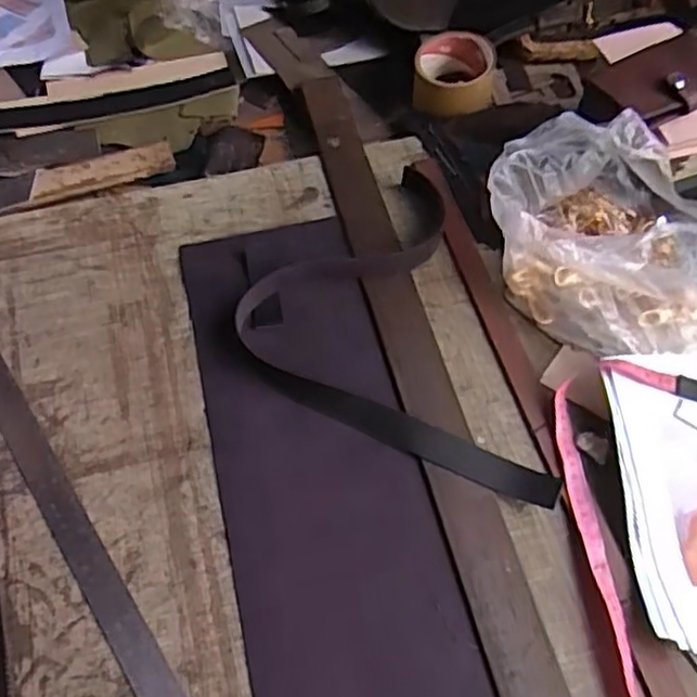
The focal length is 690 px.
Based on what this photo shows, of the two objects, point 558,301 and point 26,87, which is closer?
point 558,301

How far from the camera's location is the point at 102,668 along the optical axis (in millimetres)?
466

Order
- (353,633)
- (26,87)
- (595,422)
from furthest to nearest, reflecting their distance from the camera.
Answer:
1. (26,87)
2. (595,422)
3. (353,633)

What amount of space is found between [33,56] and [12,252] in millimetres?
319

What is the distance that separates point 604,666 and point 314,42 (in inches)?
29.05

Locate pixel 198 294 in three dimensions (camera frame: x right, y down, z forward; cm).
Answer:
(-14.2, -5.0, 63.4)

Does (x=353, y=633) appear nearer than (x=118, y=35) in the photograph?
Yes

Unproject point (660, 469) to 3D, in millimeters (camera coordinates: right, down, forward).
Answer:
(233, 92, 542)

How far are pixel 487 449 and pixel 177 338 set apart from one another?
28.5 cm

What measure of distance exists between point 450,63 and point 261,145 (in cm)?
24.2

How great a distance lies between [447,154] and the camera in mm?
751

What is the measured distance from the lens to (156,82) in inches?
32.54

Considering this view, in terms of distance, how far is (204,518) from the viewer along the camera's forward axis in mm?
525

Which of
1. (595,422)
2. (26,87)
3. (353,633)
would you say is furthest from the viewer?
(26,87)

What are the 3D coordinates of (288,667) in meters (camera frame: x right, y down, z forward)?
(-0.043, 0.221, 0.472)

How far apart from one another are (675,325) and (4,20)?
87.2 centimetres

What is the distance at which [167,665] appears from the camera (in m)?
0.470

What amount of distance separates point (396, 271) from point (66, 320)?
30.7 cm

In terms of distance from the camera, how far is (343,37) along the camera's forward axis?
86.4 centimetres

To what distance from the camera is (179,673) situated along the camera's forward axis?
0.468 metres

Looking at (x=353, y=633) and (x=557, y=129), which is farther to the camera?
(x=557, y=129)

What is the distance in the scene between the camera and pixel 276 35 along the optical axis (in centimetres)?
85.9

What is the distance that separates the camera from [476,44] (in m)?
0.808
